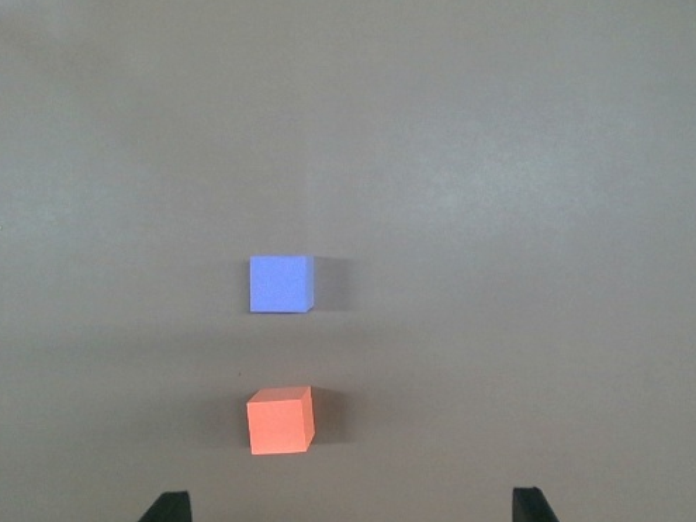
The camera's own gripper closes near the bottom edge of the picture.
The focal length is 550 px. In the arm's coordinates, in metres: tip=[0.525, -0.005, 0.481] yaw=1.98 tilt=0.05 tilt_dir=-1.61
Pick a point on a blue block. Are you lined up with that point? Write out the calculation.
Blue block: at (280, 277)
Where the gripper would land: (396, 313)
Error right in the picture: about -0.123 m
Error up in the picture: about 0.047 m
Picture right, in the arm's axes = (cos(yaw), sin(yaw)) = (cos(1.98), sin(1.98)) = (-0.398, 0.917)
Picture up, in the arm's axes = (-sin(yaw), cos(yaw)) = (-0.917, -0.398)
Move = error right * picture right + error up * picture up = -0.123 * (-0.398, 0.917) + 0.047 * (-0.917, -0.398) = (0.006, -0.131) m
Target = tip + move = (0.525, -0.005) + (0.006, -0.131) = (0.531, -0.136) m
Length of the move = sqrt(0.006^2 + (-0.131)^2) = 0.131 m
Lined up (within 0.02 m)? 0.131 >= 0.02, so no
